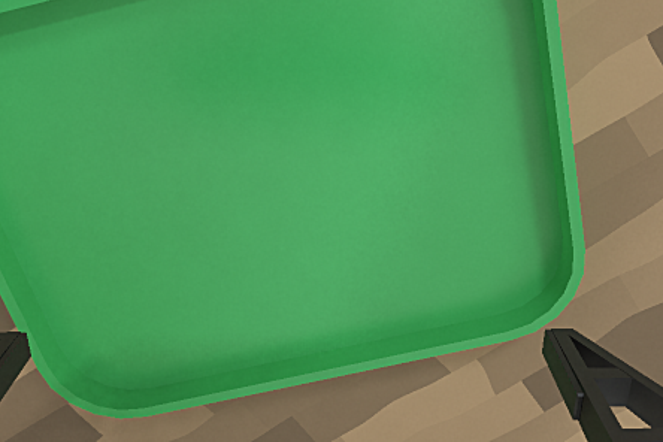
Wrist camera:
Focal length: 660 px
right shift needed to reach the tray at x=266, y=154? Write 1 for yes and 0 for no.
0
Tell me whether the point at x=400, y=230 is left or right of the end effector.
right
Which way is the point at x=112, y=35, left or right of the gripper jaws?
left
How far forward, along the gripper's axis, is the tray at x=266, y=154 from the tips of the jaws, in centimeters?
8.7 cm
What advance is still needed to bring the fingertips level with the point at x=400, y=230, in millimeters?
87 mm
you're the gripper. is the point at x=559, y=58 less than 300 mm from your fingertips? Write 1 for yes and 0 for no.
1
